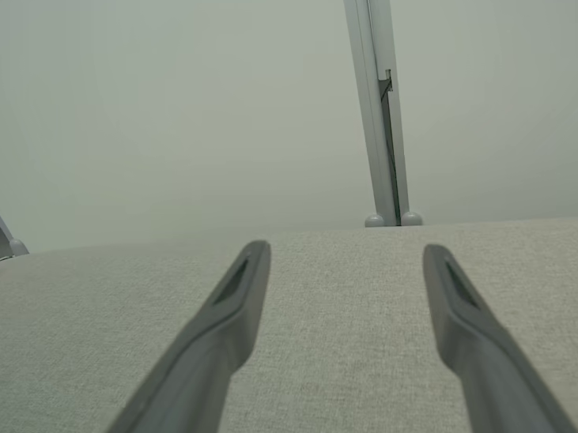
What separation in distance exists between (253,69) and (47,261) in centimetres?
43.1

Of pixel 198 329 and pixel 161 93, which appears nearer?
pixel 198 329

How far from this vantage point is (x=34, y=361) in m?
0.344

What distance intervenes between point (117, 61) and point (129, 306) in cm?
55.1

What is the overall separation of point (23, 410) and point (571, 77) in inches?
28.64

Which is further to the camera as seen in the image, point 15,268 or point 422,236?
point 15,268

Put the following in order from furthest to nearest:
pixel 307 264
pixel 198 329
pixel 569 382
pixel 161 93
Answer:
pixel 161 93 > pixel 307 264 > pixel 569 382 > pixel 198 329

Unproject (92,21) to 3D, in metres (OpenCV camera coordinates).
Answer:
(-0.345, -0.345, 0.745)

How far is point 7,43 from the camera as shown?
82.9 centimetres

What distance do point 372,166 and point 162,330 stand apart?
0.472m

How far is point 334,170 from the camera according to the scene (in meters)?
0.714

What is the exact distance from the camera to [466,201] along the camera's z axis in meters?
0.653

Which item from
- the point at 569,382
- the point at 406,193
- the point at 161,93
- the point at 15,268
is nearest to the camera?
the point at 569,382

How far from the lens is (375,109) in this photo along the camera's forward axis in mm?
643

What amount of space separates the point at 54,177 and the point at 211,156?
41.3 cm

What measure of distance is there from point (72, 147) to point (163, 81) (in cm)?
29.0

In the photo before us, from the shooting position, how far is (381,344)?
25.5 centimetres

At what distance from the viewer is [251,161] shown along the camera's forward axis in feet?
2.503

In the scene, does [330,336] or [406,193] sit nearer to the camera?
[330,336]

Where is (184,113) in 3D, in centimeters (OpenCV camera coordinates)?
(-19.1, -19.3, 76.6)

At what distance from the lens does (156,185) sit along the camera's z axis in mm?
868

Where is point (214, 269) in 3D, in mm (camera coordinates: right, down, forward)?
(-77, 56, 420)

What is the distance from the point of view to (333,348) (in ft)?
0.863
